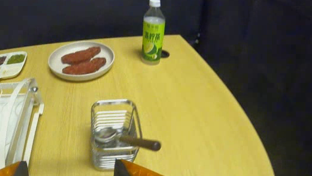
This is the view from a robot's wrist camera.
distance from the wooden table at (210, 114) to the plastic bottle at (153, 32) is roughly 282 mm
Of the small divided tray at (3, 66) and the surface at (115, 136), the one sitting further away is the small divided tray at (3, 66).
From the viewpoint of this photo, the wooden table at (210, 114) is 467 mm away.
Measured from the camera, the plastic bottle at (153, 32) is 522 mm away.
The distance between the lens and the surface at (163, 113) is 447 mm.
